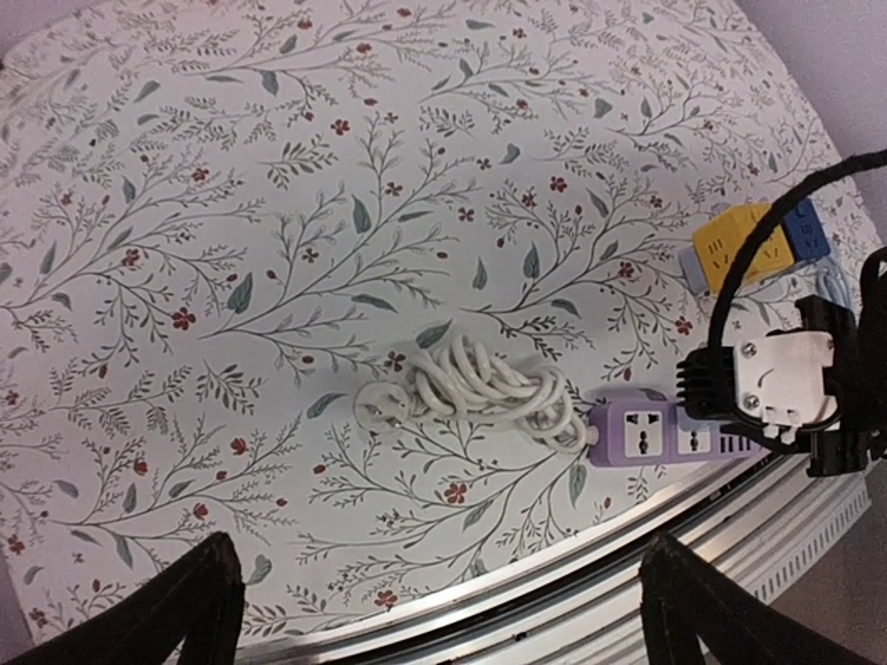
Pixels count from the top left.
Depth to the blue cube socket located at <801, 225>, please. 13.1 inches.
Does reaching the blue cube socket located at <801, 225> mean moving the hand left or right? Right.
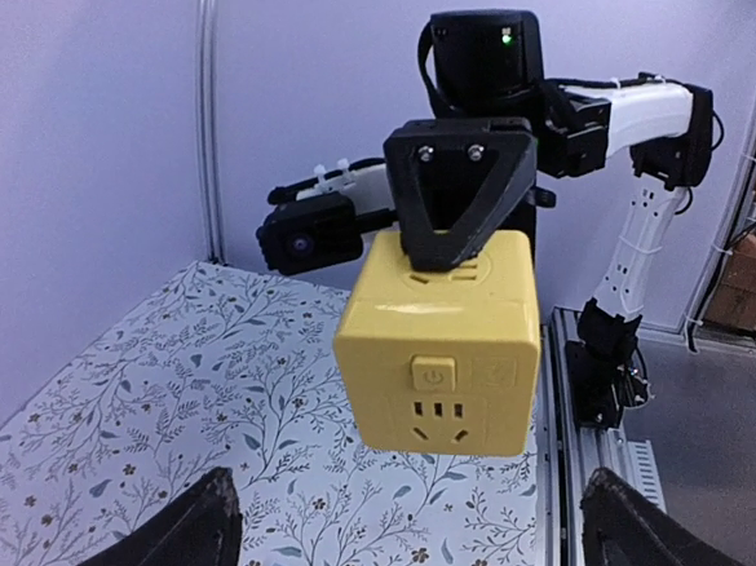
Depth to the yellow plug located at <437, 349>, please. 4.7 inches.
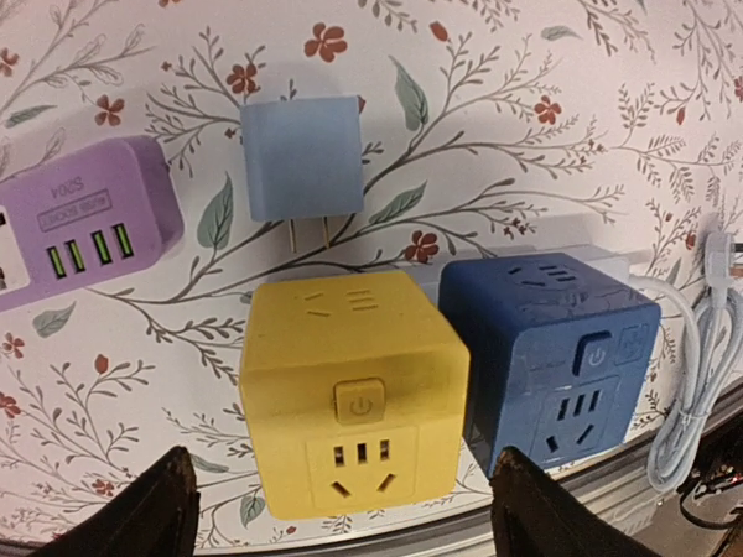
Depth to the yellow cube socket located at <353, 375>, please. 3.9 inches.
